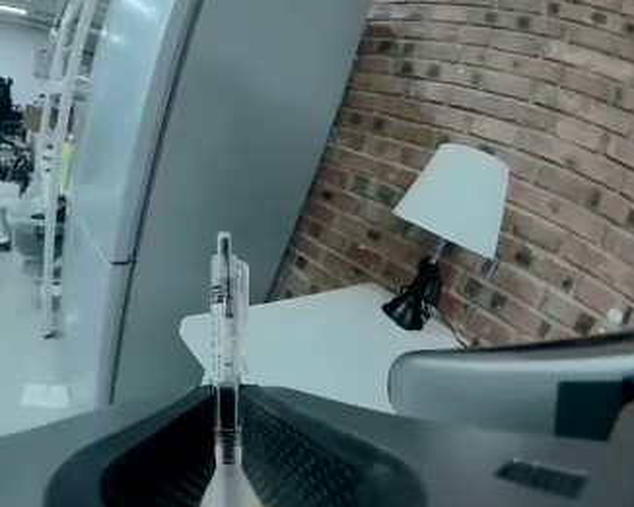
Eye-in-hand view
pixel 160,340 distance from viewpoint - 66.3cm
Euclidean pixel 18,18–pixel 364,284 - 550.0cm
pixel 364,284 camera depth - 77.3cm
